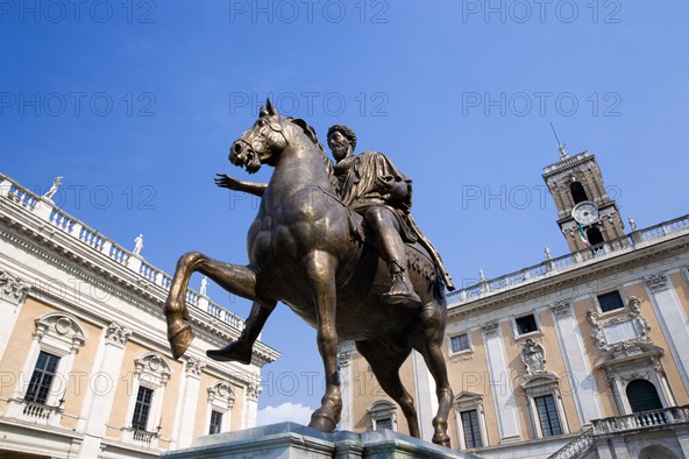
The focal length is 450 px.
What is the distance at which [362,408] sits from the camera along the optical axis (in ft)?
98.5

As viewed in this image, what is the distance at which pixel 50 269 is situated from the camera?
18234 mm

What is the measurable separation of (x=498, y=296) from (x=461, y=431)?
8.44 meters

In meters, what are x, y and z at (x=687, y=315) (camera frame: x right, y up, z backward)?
(17.42, -4.35, -22.97)

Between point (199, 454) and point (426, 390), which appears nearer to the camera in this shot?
point (199, 454)

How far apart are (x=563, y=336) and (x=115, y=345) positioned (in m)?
23.5

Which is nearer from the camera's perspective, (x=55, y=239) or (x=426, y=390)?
(x=55, y=239)

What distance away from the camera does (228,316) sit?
2708 cm

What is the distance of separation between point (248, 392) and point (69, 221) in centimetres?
1394

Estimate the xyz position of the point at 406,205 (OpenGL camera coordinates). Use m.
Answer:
(0.59, 0.23, -4.26)

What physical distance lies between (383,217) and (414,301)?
74 cm

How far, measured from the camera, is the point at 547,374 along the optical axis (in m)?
25.1

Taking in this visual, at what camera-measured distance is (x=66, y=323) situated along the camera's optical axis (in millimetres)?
18485

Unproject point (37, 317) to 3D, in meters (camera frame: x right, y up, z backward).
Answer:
(-11.96, -3.42, -17.55)

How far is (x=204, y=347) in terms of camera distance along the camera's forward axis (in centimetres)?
2448

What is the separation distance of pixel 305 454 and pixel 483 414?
27052 mm

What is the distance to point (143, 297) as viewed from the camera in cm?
2185

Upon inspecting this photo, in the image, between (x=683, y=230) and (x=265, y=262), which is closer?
(x=265, y=262)

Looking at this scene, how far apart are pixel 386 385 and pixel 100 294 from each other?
19.6 metres

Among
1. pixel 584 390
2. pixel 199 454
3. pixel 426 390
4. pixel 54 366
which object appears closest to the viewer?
pixel 199 454

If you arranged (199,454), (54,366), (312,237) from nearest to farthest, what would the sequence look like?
(199,454)
(312,237)
(54,366)

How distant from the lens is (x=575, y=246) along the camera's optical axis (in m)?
40.8

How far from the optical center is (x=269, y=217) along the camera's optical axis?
3455mm
